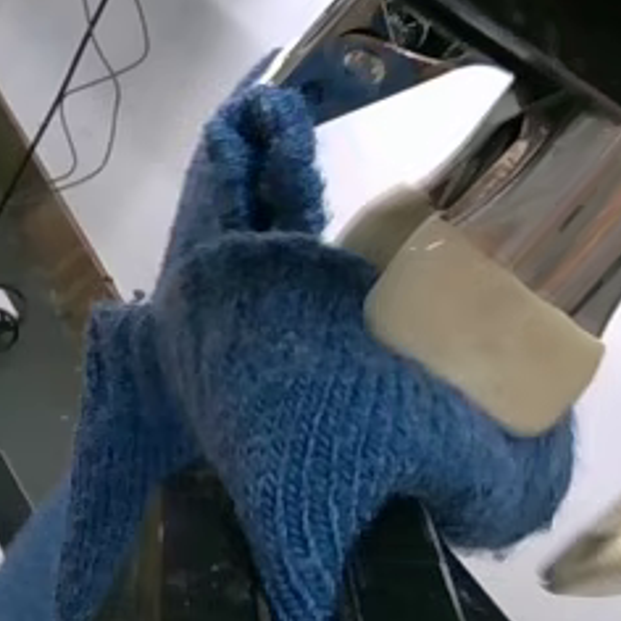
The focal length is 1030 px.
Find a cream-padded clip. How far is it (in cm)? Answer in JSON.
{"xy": [493, 306], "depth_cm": 8.5}
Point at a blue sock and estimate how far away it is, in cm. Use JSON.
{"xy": [243, 403], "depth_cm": 8.0}
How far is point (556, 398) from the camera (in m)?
0.087
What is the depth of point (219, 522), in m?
0.076
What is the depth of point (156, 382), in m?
0.101
